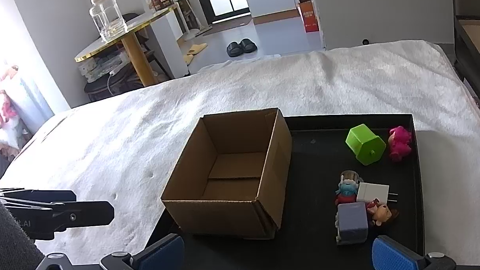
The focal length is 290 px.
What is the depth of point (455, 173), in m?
0.38
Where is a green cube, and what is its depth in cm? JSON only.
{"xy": [368, 147], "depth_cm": 42.2}
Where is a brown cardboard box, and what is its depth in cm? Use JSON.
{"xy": [226, 186], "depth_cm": 47.6}
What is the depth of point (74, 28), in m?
1.41
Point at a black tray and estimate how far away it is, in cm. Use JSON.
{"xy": [300, 268], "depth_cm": 35.2}
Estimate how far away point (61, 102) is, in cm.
143.4
